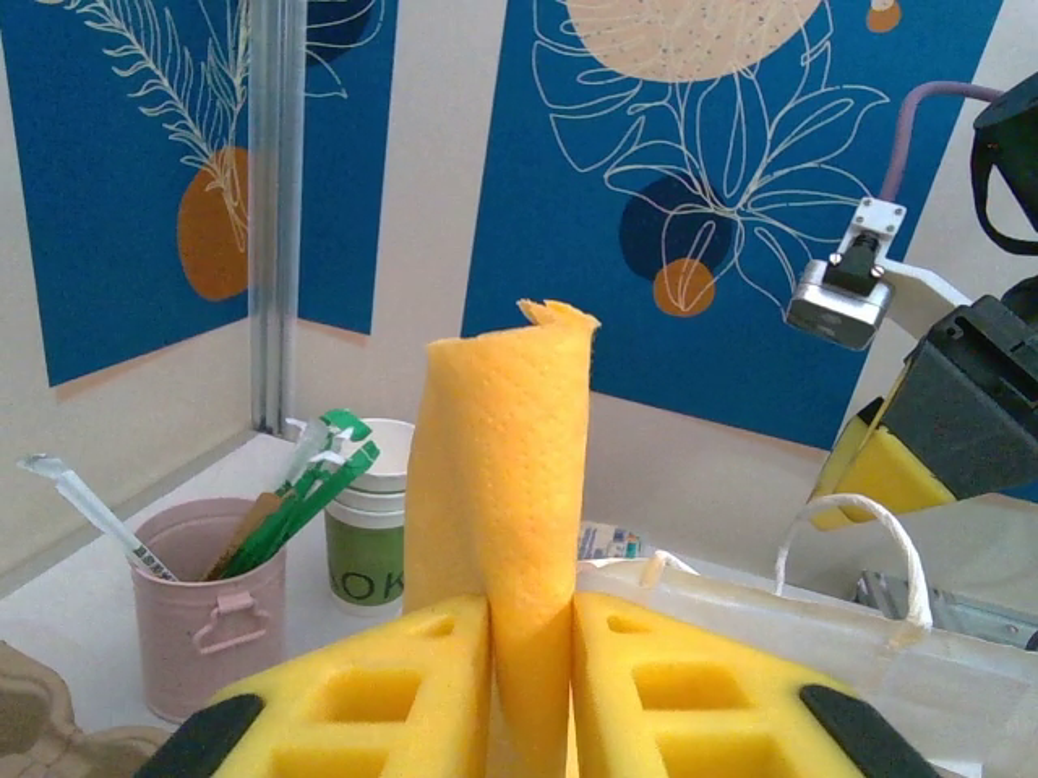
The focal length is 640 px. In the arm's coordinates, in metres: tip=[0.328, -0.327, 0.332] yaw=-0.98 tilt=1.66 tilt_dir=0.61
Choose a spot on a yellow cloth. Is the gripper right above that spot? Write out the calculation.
Yellow cloth: at (503, 470)
Going straight down, the gripper lands at: (530, 625)
Gap right in the image ≈ -0.007 m
Gap up in the image ≈ 0.000 m
Image right, in the arm's axes = (cos(yaw), sin(yaw)) = (cos(-0.98), sin(-0.98)) = (0.557, -0.830)
Image up, in the arm's axes = (-sin(yaw), cos(yaw)) = (0.830, 0.557)
Move = gap right · image right + gap up · image up = -0.007 · (0.557, -0.830) + 0.000 · (0.830, 0.557) = (-0.004, 0.006) m
Goal = tip + move = (0.328, -0.327) + (-0.004, 0.006) = (0.324, -0.321) m
Length of the move = √((-0.004)² + 0.006²) = 0.007 m
Lined up (within 0.02 m)? 0.007 < 0.02, so yes
